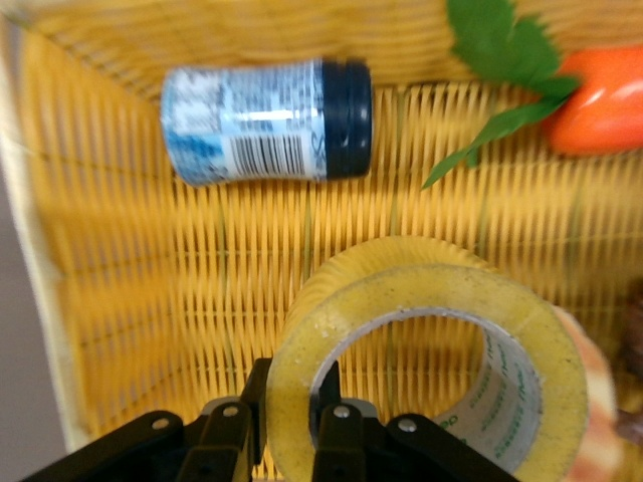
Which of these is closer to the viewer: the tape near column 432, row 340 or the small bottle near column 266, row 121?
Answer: The small bottle
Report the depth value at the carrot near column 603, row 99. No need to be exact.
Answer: 14 cm
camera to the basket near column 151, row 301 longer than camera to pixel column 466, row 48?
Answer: Yes
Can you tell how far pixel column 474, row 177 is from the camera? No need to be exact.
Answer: 19 cm
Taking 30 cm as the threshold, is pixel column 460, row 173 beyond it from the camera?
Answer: No
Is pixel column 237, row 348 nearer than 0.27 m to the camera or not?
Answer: Yes
